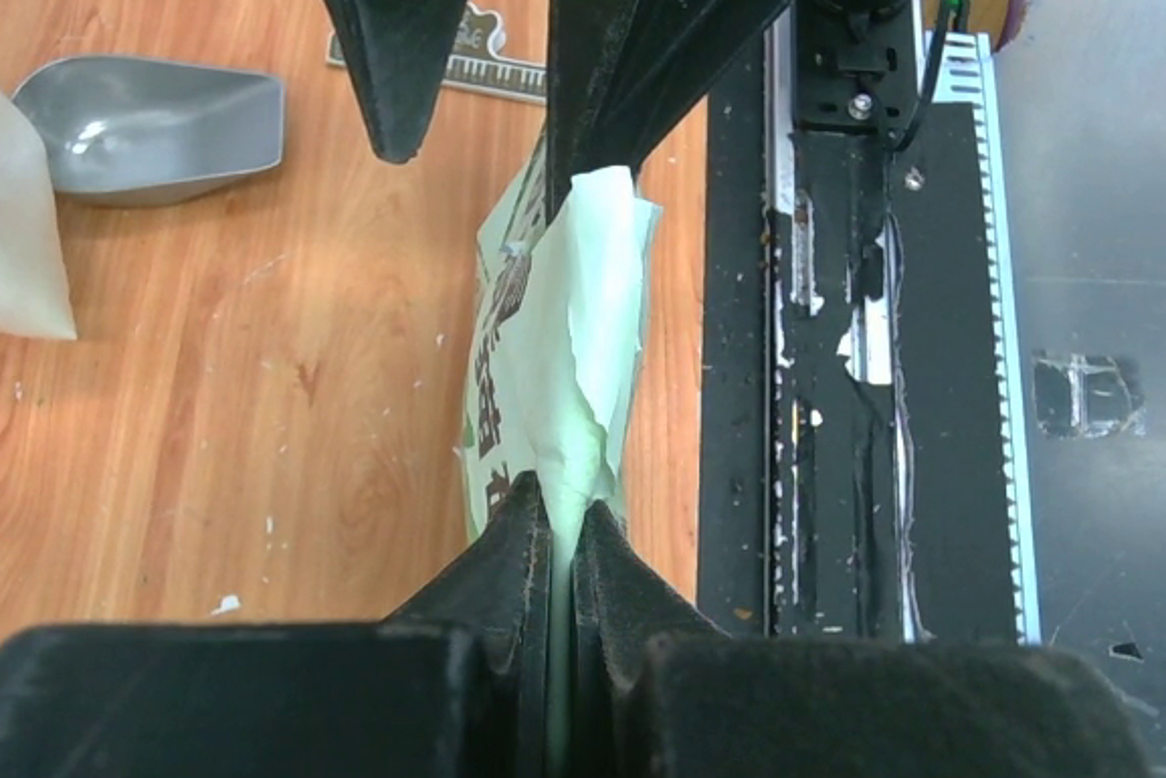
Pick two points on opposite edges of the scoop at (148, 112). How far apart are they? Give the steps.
Real size ~ 7.9 cm
Endpoints: (148, 59), (148, 205)
Size in the image = 205 - 59 = 146 px
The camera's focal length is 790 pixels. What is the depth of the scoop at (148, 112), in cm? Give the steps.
Depth = focal length * real size / size in the image = 790 * 7.9 / 146 = 42.7 cm
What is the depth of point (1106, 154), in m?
0.445
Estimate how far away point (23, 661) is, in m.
0.033
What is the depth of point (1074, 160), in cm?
44.4
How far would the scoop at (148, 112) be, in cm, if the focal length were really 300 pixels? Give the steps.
Depth = focal length * real size / size in the image = 300 * 7.9 / 146 = 16.2 cm
